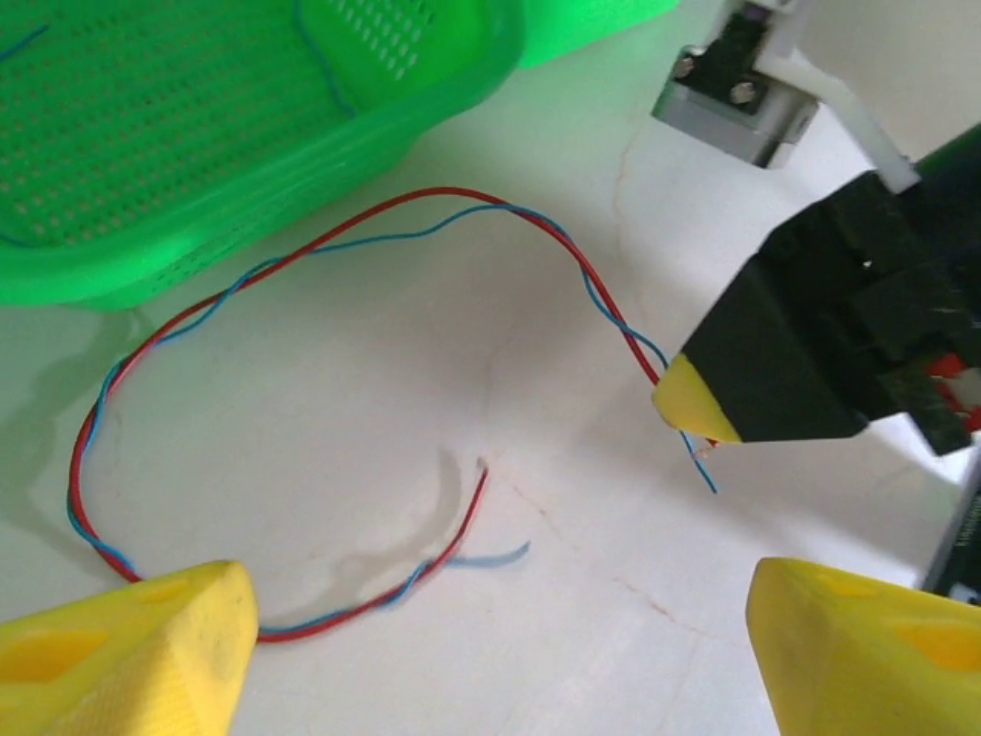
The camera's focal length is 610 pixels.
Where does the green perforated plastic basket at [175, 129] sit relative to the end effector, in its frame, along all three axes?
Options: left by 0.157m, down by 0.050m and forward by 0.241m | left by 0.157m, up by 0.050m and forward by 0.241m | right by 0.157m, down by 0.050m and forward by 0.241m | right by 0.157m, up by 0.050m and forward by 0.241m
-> left by 0.157m, up by 0.050m and forward by 0.241m
